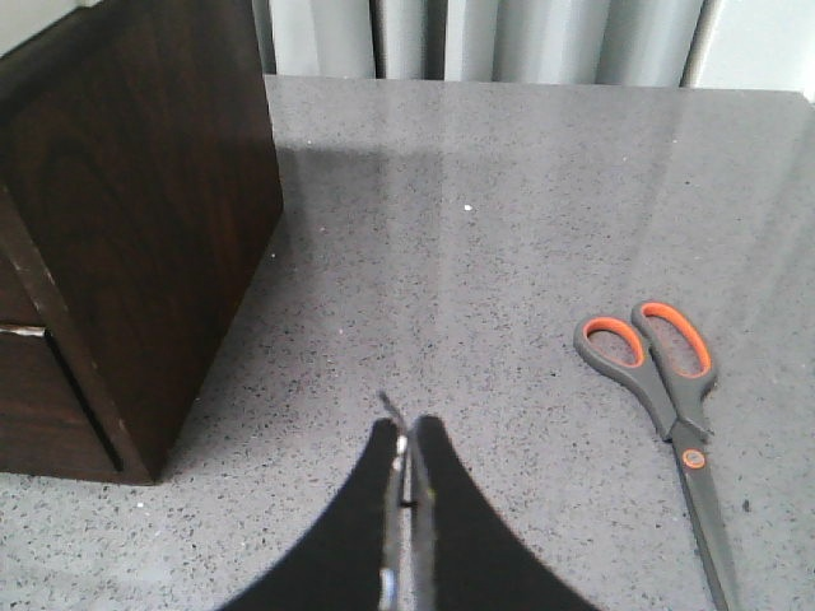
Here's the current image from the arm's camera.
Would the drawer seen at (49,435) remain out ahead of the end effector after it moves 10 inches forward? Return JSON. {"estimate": false}
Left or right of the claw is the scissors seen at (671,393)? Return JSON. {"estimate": "right"}
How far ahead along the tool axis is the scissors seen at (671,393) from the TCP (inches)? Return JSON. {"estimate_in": 8.3}
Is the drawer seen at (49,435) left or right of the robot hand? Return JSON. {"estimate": "left"}
